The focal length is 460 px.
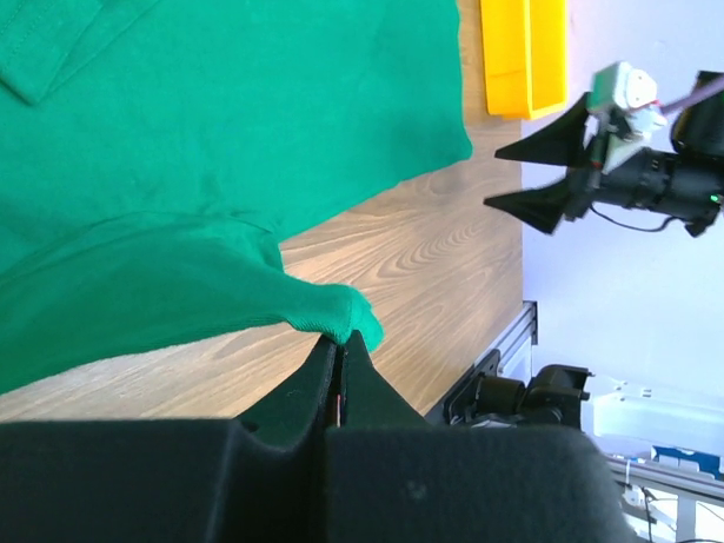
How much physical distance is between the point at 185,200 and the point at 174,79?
0.209 ft

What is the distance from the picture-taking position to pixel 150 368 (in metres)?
0.24

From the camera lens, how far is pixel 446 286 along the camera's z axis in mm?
568

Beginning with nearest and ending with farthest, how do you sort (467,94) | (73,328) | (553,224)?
(73,328) → (553,224) → (467,94)

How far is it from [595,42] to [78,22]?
778 mm

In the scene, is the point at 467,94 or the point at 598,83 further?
the point at 467,94

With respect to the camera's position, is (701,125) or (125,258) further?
(701,125)

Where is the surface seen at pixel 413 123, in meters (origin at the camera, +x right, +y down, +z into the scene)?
(0.052, -0.150, 0.469)

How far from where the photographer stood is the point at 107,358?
0.21 metres

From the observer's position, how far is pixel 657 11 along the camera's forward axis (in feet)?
2.26

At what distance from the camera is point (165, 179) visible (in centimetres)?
24.4

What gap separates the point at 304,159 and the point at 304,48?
0.08 metres

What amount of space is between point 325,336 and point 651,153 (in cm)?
41.6

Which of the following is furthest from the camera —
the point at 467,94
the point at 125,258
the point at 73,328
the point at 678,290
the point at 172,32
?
the point at 678,290

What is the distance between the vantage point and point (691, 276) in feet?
2.48

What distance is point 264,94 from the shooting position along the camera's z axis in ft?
0.98

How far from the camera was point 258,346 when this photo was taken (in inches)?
12.10

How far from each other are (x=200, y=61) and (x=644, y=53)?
0.73m

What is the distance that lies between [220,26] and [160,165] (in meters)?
0.09

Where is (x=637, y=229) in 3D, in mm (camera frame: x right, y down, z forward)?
(466, -72, 775)

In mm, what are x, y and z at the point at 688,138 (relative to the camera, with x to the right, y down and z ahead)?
(287, -117, 404)

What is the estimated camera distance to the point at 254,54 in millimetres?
289

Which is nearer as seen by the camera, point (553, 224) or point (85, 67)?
point (85, 67)
